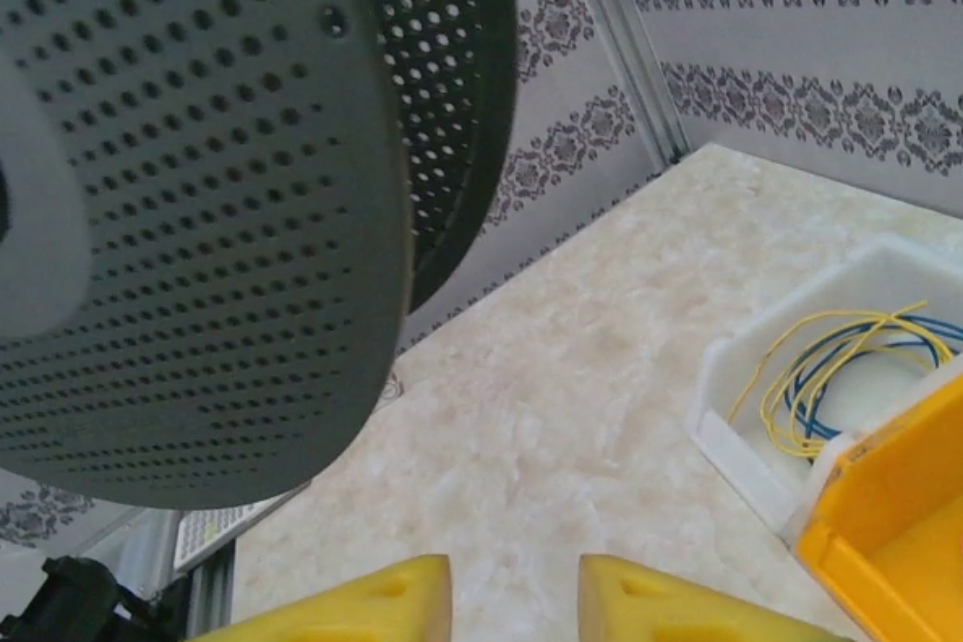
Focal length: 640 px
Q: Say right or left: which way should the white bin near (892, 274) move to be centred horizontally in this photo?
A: left
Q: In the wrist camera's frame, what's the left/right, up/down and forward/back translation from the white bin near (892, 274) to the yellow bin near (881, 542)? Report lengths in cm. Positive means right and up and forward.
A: -4.2, -15.3, -6.1
